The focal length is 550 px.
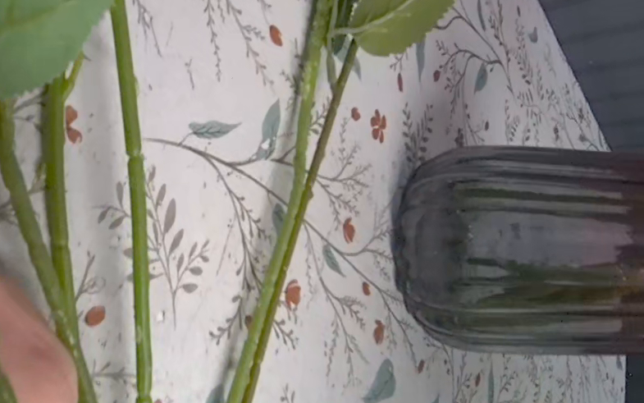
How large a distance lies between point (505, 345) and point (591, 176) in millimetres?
85

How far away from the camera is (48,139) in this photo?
0.143 meters

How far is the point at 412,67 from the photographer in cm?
35.3

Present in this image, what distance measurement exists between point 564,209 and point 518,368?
22.7cm

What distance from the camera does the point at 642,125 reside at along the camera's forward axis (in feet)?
2.656

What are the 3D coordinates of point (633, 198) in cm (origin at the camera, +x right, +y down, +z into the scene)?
(12.0, -0.2, 28.6)

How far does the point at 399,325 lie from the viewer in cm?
33.0

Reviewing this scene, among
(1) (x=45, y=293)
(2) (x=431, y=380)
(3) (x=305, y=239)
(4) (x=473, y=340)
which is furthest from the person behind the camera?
(2) (x=431, y=380)

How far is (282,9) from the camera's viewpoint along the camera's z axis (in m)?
0.248

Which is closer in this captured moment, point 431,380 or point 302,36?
point 302,36

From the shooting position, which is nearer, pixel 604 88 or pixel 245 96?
pixel 245 96

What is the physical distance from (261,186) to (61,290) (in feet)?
0.346

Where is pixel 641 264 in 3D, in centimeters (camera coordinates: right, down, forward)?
(11.9, 2.3, 27.9)

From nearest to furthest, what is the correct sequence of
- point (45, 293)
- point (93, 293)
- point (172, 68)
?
point (45, 293), point (93, 293), point (172, 68)

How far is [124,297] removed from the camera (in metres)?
0.170

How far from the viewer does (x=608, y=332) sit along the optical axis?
29.2 cm

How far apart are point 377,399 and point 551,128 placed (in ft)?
1.185

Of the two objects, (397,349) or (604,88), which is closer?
(397,349)

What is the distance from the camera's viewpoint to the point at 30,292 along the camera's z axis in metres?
0.141

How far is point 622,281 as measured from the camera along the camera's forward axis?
282 mm

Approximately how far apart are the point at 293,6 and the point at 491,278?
0.496 feet

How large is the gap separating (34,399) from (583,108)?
0.664 m

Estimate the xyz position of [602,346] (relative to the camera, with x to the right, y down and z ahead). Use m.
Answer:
(0.115, 0.060, 0.301)
